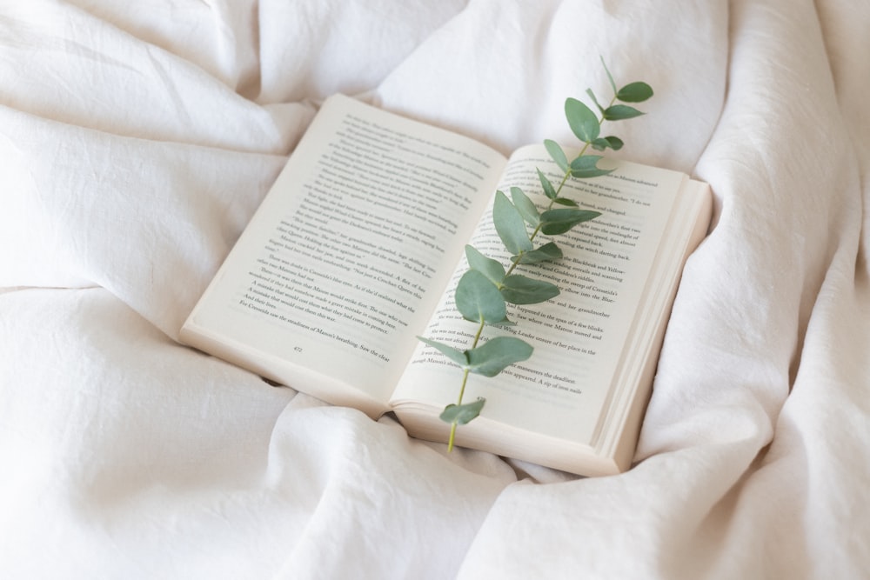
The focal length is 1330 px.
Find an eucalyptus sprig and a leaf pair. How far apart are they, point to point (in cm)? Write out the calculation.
Eucalyptus sprig: pixel (514, 235), depth: about 73.1 cm
Leaf pair: pixel (486, 355), depth: about 68.4 cm
Difference in the image plane: about 6.6 cm
Depth difference = 73.1 - 68.4 = 4.7 cm
Straight-line distance = sqrt(difference in the image plane^2 + depth difference^2) = sqrt(6.6^2 + 4.7^2) = 8.1 cm
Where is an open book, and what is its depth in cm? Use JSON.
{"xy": [407, 264], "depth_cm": 77.2}
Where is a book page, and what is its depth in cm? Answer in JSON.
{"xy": [352, 244], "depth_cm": 78.1}
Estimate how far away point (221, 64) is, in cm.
83.8
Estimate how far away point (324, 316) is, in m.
0.750
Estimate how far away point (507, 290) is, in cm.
71.0
